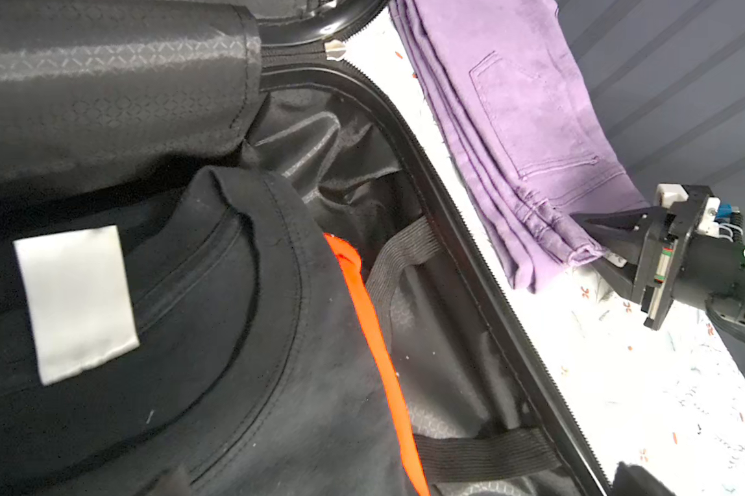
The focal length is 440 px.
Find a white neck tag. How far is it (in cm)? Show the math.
Location: (71, 265)
Opposite edges: (64, 232), (91, 368)
Size in the image = sqrt((91 - 64)**2 + (368 - 232)**2) = 139 px
Physical size ~ 4.6 cm
Depth = focal length * physical size / size in the image = 440 * 4.6 / 139 = 14.6 cm
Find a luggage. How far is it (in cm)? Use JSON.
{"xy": [58, 27], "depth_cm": 15.7}
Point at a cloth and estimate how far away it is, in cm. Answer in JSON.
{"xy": [538, 165], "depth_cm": 43.0}
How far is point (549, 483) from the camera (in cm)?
23.5
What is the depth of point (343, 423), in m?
0.190
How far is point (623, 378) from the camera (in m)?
0.410
